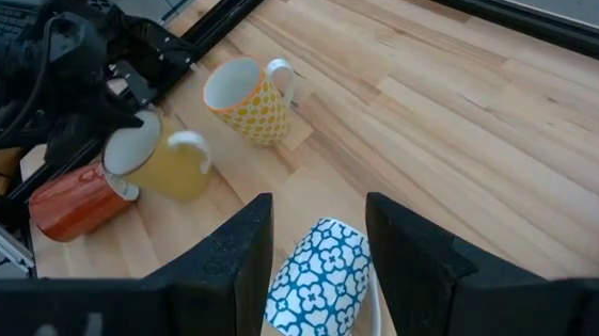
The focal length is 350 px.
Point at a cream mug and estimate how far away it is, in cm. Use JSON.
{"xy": [157, 155], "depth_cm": 40.2}
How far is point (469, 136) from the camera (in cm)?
37.7
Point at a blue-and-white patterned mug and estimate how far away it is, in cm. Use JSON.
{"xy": [326, 277], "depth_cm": 28.8}
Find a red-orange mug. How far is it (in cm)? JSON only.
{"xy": [83, 197], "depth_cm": 48.8}
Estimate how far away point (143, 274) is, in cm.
46.2
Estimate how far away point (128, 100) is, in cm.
63.8
